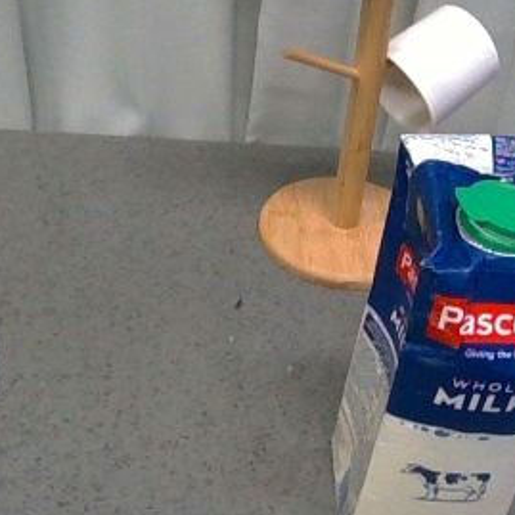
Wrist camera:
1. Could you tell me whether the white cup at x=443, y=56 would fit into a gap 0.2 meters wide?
Yes.
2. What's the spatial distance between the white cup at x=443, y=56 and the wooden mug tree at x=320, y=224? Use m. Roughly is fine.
0.16
